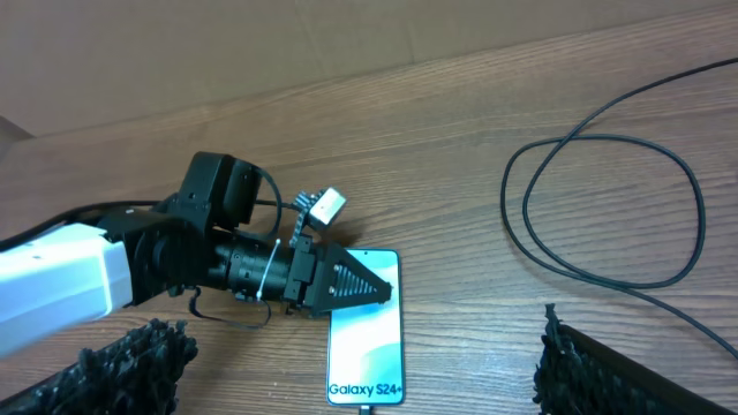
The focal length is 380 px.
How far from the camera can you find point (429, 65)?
1.902 feet

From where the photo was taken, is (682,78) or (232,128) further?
(232,128)

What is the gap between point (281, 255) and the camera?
359 millimetres

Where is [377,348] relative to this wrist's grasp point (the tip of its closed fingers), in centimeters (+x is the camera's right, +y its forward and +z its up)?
(1.2, 29.4, -11.4)

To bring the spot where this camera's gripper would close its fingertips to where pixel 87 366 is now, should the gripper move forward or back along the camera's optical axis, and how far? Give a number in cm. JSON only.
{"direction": "back", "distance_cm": 2.8}

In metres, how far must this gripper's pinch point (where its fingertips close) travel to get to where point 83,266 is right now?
0.23

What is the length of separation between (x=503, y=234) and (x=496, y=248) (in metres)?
0.02

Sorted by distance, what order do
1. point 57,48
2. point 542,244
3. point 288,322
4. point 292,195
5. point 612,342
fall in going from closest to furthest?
1. point 612,342
2. point 542,244
3. point 288,322
4. point 292,195
5. point 57,48

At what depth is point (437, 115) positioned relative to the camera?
527 millimetres

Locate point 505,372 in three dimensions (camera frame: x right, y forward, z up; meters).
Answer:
(0.133, 0.353, -0.159)

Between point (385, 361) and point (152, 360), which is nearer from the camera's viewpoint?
point (152, 360)

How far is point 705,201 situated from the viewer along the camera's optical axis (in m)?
0.38

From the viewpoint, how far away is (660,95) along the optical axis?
1.469 feet

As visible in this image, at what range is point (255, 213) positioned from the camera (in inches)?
20.90

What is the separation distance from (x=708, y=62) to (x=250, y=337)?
643 mm

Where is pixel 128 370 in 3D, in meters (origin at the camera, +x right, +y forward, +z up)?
(-0.047, 0.073, -0.032)

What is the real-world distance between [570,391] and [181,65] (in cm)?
69.4

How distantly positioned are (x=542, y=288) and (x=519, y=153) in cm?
17.0

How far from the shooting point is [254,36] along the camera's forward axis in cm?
56.3

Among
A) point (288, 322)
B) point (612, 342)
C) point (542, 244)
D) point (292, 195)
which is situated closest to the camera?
point (612, 342)

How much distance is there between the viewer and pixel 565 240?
1.302 feet

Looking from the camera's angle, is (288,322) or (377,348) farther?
(288,322)

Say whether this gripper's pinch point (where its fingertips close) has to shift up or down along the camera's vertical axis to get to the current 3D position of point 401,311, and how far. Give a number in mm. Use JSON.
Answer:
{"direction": "down", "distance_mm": 80}

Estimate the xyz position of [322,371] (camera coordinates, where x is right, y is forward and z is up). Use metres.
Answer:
(-0.047, 0.400, -0.178)

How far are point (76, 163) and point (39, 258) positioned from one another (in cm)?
61.4

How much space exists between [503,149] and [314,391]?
0.36 meters

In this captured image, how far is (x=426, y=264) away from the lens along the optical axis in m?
0.43
